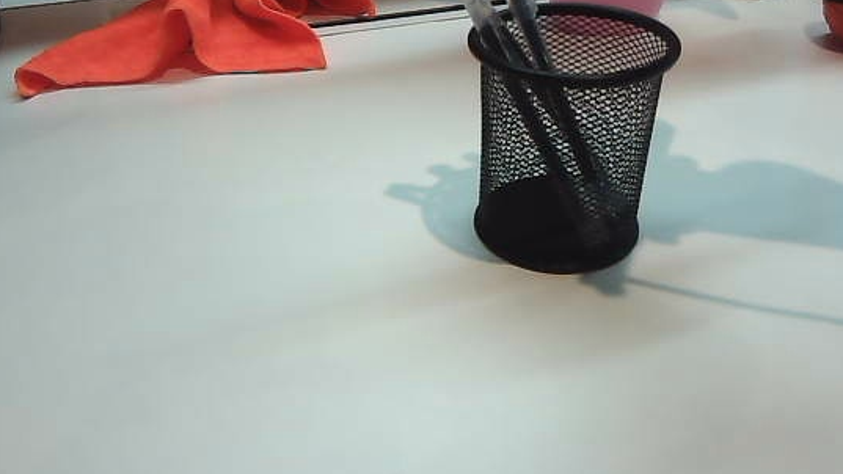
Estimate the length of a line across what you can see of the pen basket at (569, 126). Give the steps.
Real size ≈ 12.3 cm
Opposite edges: (574, 5), (574, 272)
Size in the image = 272 - 5 = 267 px
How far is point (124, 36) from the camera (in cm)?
51.4
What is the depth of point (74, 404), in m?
0.266
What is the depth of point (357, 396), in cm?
27.0
